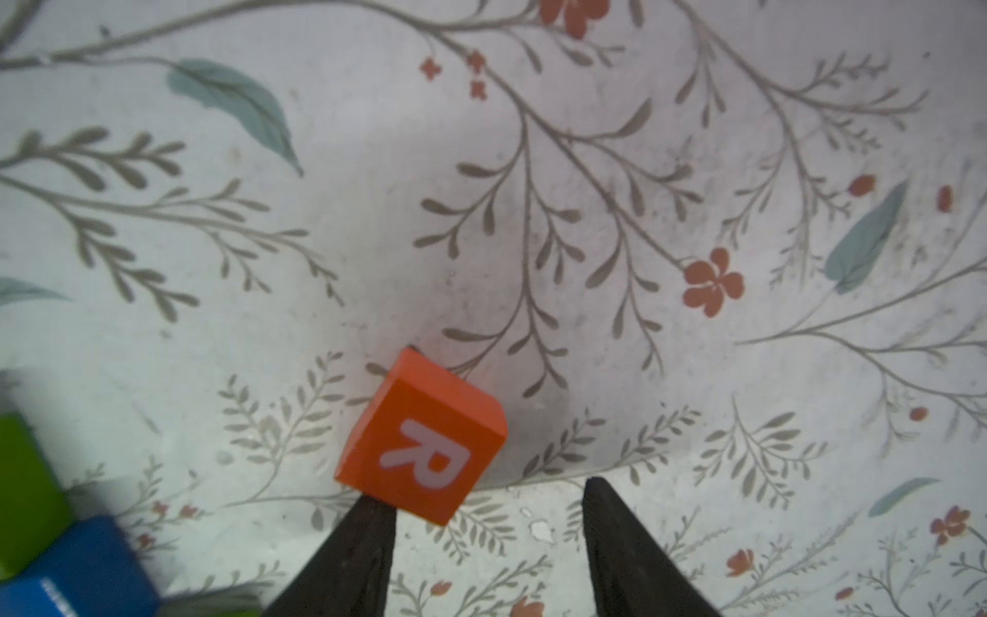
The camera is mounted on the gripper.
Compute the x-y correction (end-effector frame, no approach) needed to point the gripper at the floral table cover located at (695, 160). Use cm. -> right by 5.2 centimeters, up by 7.9 centimeters
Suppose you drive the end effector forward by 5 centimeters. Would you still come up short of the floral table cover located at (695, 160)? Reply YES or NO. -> NO
